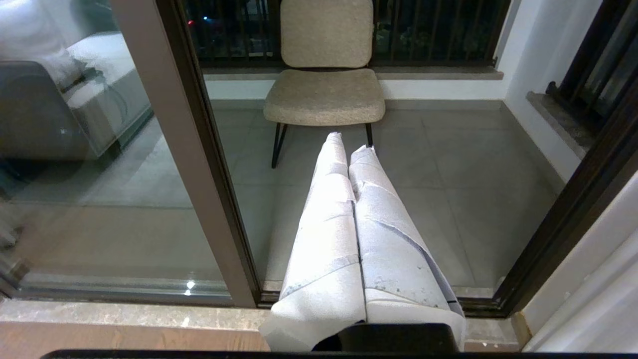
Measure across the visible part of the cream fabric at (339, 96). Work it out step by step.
Real size ≈ 62.7 cm
Edge pixels: (266, 98), (382, 96)
Size in the image = √((382 - 266)² + (98 - 96)²) = 116 px
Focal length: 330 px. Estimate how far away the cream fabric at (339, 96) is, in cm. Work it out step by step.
Depth = focal length · real size / size in the image = 330 · 62.7 / 116 = 178.4 cm
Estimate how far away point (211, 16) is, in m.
2.167
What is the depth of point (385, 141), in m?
2.057
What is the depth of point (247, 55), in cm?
234.6
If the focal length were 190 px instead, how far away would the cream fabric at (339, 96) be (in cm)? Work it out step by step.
Depth = focal length · real size / size in the image = 190 · 62.7 / 116 = 102.7 cm
